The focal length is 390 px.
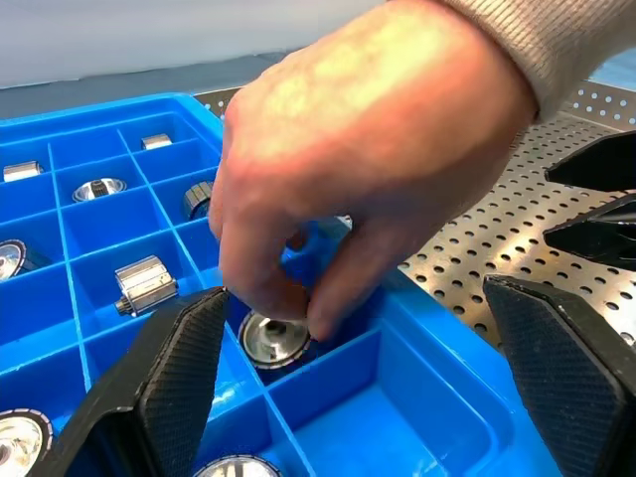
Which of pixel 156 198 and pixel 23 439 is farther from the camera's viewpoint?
pixel 156 198

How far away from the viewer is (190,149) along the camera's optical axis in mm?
291

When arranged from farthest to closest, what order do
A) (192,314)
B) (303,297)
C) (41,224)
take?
1. (41,224)
2. (303,297)
3. (192,314)

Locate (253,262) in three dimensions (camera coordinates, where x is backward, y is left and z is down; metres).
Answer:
(-0.126, 0.021, 0.007)

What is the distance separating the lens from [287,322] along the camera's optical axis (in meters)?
0.182

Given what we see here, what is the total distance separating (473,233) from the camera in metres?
0.269

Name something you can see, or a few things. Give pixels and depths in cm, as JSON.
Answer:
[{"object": "metal rollers", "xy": [270, 338], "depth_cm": 17.7}]

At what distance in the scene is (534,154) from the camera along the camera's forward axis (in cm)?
37.0

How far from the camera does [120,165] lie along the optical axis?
0.878 feet

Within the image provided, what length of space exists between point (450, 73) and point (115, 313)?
190 millimetres

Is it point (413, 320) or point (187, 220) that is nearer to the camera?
point (413, 320)

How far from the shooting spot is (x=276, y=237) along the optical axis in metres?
0.119

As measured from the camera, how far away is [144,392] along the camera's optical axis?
2.45 inches

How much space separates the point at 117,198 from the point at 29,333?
0.085 m

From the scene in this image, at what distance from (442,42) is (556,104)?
0.038 metres

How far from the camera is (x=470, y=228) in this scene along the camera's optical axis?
27.4cm

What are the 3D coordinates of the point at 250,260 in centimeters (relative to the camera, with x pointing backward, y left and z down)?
(-12.5, 2.1, 0.6)

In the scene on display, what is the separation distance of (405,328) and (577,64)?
3.60 inches
